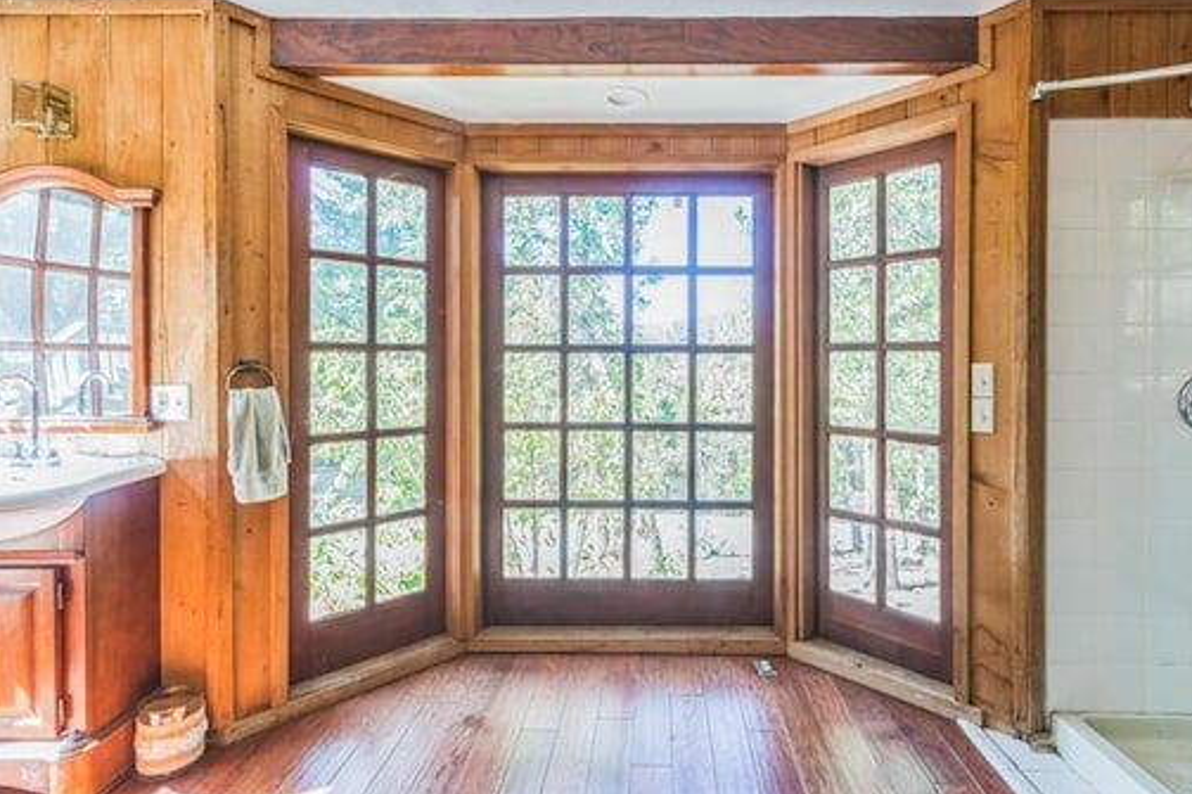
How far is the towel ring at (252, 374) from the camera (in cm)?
213.7
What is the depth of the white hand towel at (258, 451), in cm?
208.2
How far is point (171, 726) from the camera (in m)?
1.92
